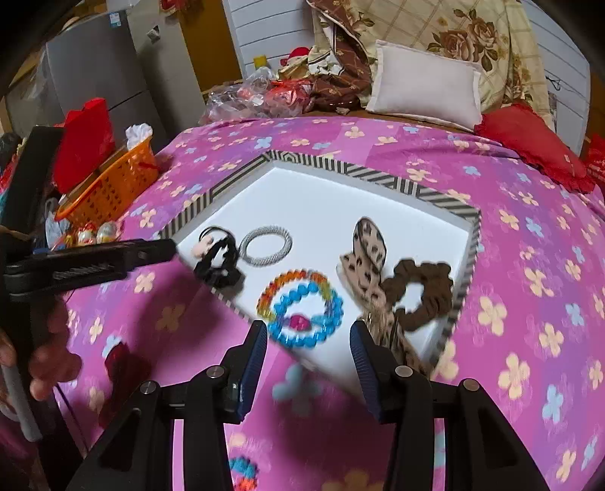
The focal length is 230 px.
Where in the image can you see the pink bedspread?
(529, 302)

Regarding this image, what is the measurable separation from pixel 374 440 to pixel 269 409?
83 millimetres

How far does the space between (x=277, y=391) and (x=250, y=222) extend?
207mm

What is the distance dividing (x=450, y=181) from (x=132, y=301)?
0.493 meters

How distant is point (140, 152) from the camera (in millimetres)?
408

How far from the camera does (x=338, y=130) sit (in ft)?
1.510

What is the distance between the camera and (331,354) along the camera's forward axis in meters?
0.176

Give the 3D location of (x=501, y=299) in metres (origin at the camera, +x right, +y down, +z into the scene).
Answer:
(0.197, 0.031, 0.171)

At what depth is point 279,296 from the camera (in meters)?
0.216

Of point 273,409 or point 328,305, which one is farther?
point 328,305

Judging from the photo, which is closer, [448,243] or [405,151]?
[448,243]

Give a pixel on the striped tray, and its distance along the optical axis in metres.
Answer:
(378, 177), 0.264 metres

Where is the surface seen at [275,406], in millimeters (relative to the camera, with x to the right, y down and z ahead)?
(-23, 106, 156)

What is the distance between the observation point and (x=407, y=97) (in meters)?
0.555

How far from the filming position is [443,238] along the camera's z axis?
0.227 m

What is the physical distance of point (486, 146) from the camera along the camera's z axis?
12.71 inches

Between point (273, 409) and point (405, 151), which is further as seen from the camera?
point (405, 151)

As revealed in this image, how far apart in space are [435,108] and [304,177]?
59.3 cm

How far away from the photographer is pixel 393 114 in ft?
1.991

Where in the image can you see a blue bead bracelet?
(306, 317)
